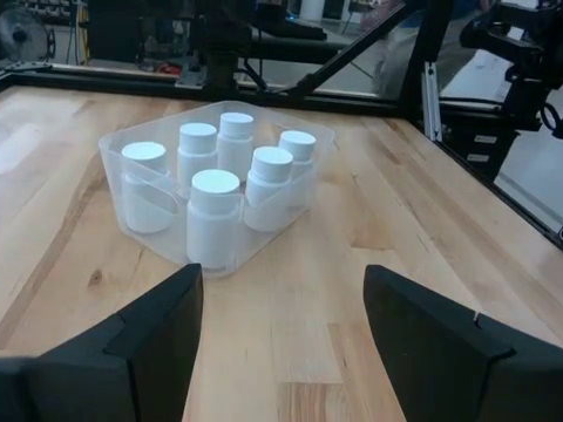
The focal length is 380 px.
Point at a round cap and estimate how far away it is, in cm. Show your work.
Location: (298, 141)
Endpoints: (279, 141), (312, 149)
Apparent span = sqrt((312 - 279)^2 + (149 - 141)^2) = 34 px
Real span ≈ 3.2 cm
Distance = focal length * real span / apparent span = 380 * 3.2 / 34 = 35.8 cm
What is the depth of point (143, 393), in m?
0.062
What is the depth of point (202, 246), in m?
0.270
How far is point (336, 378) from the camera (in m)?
0.208
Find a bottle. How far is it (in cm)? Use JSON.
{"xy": [269, 175], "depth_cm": 33.5}
